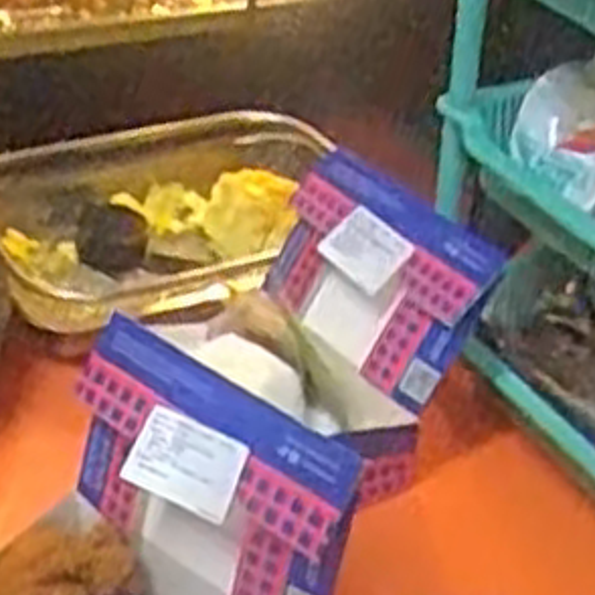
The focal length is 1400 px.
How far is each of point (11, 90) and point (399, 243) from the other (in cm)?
40.1

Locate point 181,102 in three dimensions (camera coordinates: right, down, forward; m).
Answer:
(-0.093, -0.155, 1.122)

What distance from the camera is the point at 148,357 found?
70.9 cm

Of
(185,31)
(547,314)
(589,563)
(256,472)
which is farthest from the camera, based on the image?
(185,31)

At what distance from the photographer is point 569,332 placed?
91.6 cm

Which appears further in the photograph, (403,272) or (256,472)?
(403,272)

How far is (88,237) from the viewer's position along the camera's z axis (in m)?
1.099

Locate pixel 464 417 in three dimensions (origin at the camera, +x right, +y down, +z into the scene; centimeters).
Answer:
(10.7, 7.7, 89.3)

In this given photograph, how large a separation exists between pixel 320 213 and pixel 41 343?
0.205 metres

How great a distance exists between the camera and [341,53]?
1163mm

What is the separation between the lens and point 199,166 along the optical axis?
1.141 metres

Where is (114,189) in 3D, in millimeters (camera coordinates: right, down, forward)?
(-146, -86, 1119)

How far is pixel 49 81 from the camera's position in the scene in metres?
1.119

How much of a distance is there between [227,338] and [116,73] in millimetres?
299

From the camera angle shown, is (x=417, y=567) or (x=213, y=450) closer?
(x=213, y=450)

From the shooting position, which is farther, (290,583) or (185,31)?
(185,31)

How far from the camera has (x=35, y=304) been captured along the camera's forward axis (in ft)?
3.092

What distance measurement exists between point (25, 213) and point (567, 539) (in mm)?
509

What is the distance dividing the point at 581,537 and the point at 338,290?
0.220 meters

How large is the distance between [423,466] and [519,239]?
156mm

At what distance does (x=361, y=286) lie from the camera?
0.889 metres

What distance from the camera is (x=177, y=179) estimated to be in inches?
44.88

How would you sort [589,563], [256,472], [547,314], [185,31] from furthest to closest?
[185,31] > [547,314] > [589,563] > [256,472]
